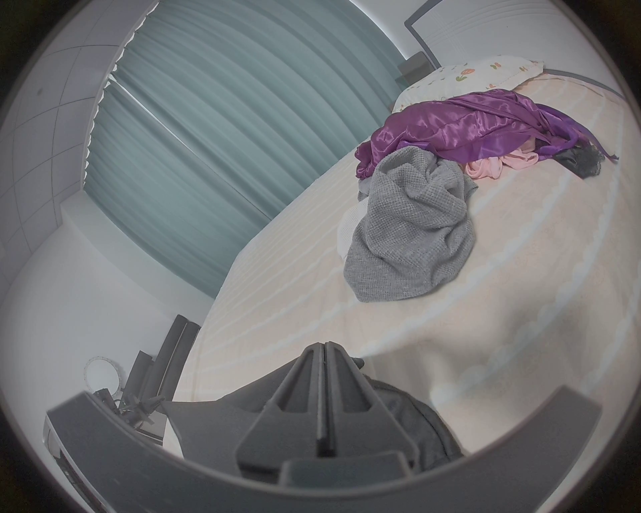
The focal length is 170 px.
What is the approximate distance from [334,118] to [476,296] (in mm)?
1403

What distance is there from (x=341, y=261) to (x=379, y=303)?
0.123 meters

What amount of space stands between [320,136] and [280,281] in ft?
3.896

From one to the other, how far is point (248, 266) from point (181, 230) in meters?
1.473

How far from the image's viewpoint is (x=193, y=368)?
0.536 metres

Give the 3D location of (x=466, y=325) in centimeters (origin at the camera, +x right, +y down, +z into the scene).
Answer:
(13.6, 6.4, 12.5)

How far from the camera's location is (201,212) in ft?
4.904

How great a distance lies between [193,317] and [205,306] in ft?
0.688

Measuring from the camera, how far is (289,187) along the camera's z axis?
4.467ft

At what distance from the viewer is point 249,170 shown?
4.161 feet

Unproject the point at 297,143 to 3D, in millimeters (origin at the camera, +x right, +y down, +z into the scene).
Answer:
(-179, -856, 1156)

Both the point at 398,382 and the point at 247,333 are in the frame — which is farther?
the point at 247,333

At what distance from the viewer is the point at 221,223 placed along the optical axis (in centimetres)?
157.4

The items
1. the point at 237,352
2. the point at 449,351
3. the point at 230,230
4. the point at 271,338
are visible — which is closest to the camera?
the point at 449,351

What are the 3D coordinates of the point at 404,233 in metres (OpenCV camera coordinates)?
(0.095, -0.026, 0.184)

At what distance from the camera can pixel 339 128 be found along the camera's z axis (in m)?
1.104

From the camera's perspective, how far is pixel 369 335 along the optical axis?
0.635 feet

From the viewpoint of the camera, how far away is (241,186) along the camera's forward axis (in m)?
1.345

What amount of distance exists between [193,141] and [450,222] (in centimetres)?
176.4

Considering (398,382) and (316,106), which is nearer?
(398,382)

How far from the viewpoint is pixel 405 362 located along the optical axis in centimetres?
14.5

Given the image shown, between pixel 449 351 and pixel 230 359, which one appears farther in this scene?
pixel 230 359

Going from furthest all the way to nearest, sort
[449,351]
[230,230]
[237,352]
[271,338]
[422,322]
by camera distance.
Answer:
[230,230], [237,352], [271,338], [422,322], [449,351]
